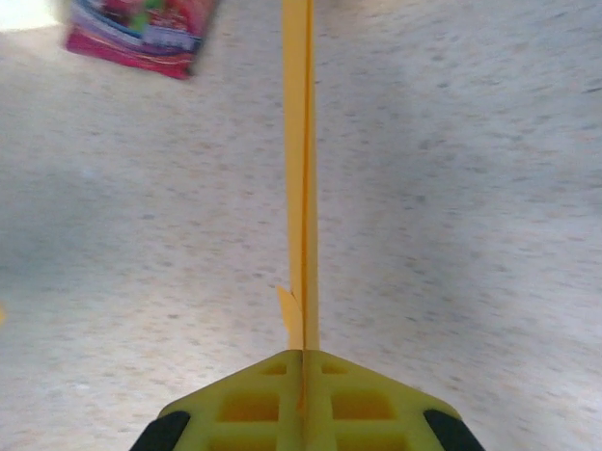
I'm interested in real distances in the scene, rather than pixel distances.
Q1. Find the distance between pixel (411, 352) and pixel (461, 389). Tell me briefly.
A1. 31 mm

Q2. Find the distance between pixel (517, 39) and pixel (396, 213). Tell me briefly.
A2. 117 mm

Q3. Find the distance between pixel (539, 397) and pixel (424, 216). Tell me briefly.
A3. 109 mm

Q4. Depth ordering question: pixel (240, 267) in front of pixel (539, 397) relative to the camera? (yes/no)
A4. no

Q5. Estimate how far from the lens pixel (461, 389) is. Tell me briefly.
A5. Depth: 200 mm.

